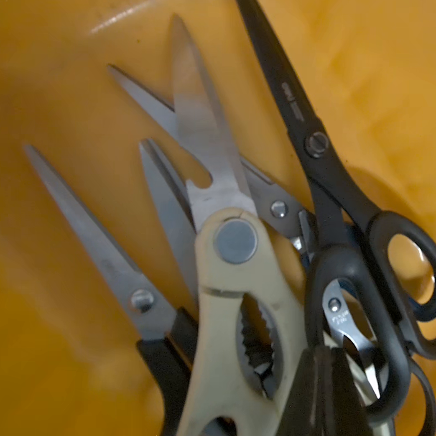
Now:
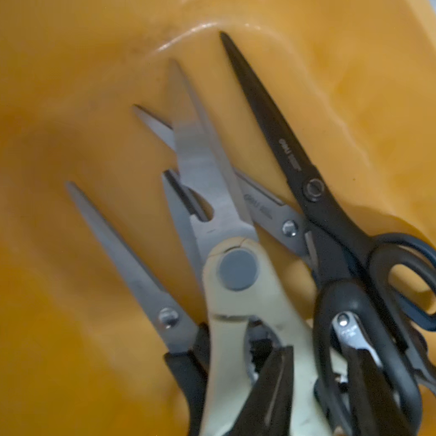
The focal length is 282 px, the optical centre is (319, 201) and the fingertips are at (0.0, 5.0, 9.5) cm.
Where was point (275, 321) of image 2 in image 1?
[271, 299]
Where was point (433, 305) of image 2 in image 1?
[424, 293]
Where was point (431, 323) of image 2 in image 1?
[422, 312]
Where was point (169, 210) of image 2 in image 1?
[147, 183]
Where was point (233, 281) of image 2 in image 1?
[230, 254]
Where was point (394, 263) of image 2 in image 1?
[395, 232]
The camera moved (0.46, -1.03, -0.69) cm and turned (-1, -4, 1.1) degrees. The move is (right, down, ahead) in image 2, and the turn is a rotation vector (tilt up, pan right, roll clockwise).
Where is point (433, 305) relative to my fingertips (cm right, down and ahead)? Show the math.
In image 1: (424, 293)
Lens distortion: small
Corrected for the turn = (424, 293) rotated by (1, 4, -1.1) degrees = (448, 288)
Parallax in y = 288 - 305 = -17 px
Pixels from centre = 288 - 201 = 87 px
Depth = (focal length * move down - pixels from centre * move ahead) / parallax = (282 * (-1.03) - 87 * (-0.69)) / (-17) = (-290.46 - (-60.03)) / (-17) = -230.43 / (-17) = 13.6 cm
Right of the camera: about 5.4 cm
Down from the camera: about 4.6 cm
From the fingertips = (right, down, depth) - fingertips = (5.4, 4.6, 13.6) - (0.0, 5.0, 9.5) = (5.4, -0.4, 4.1) cm
If I closed now, would that point be between the fingertips? no
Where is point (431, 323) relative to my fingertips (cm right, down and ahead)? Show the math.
In image 1: (422, 312)
Lens distortion: small
Corrected for the turn = (422, 312) rotated by (1, 4, -1.1) degrees = (446, 307)
Parallax in y = 307 - 323 = -16 px
Pixels from centre = 307 - 201 = 106 px
Depth = (focal length * move down - pixels from centre * move ahead) / parallax = (282 * (-1.03) - 106 * (-0.69)) / (-16) = (-290.46 - (-73.14)) / (-16) = -217.32 / (-16) = 13.6 cm
Right of the camera: about 5.4 cm
Down from the camera: about 5.5 cm
From the fingertips = (right, down, depth) - fingertips = (5.4, 5.5, 13.6) - (0.0, 5.0, 9.5) = (5.4, 0.5, 4.1) cm
If I closed now, would that point be between the fingertips? no
